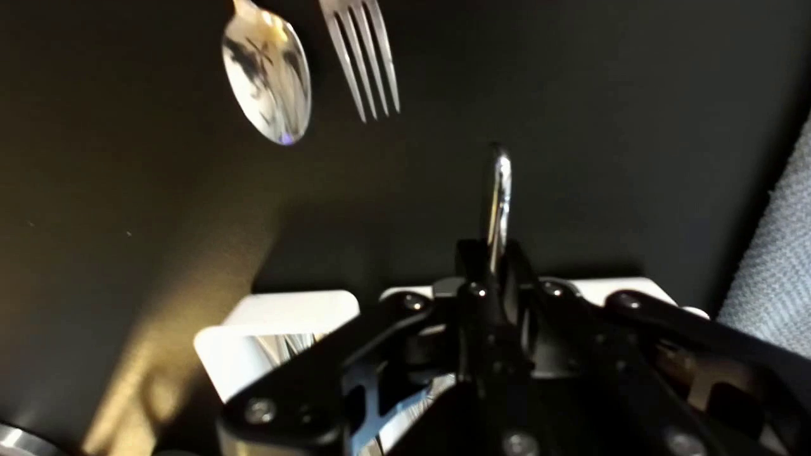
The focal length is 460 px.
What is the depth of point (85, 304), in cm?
31.7
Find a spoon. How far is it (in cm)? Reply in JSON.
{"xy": [263, 52], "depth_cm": 20.8}
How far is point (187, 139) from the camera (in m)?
0.246
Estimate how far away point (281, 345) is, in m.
0.303
